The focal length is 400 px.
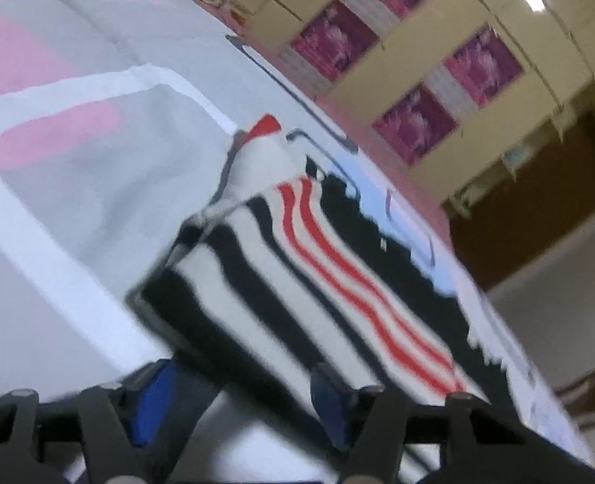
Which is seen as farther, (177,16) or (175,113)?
(177,16)

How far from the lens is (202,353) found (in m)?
0.16

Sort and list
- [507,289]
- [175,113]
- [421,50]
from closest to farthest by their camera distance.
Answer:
[175,113]
[421,50]
[507,289]

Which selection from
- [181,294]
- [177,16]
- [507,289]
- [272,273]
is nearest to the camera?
[181,294]

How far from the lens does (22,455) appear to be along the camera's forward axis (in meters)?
0.05

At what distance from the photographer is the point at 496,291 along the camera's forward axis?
3553 mm

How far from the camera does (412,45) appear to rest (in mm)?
2308

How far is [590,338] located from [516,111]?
165.5 centimetres

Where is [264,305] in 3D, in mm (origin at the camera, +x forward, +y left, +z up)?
(195, 16, -31)

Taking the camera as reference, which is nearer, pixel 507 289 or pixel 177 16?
pixel 177 16

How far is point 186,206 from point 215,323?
0.09 m

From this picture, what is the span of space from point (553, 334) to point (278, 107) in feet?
10.12

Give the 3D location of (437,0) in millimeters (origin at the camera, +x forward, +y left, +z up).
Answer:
(2116, -927, 1533)

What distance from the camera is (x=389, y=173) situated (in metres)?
1.84

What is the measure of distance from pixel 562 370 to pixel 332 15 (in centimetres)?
284.6

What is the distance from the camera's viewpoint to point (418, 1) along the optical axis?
2155 millimetres

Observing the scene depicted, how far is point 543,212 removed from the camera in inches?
119.65

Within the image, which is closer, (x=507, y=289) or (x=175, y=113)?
(x=175, y=113)

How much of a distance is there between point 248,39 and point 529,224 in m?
2.71

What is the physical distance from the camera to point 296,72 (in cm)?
252.1

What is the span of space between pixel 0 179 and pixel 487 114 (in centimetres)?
280.8

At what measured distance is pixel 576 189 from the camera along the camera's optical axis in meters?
2.85

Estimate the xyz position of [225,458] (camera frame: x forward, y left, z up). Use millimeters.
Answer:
(142, 27, -86)
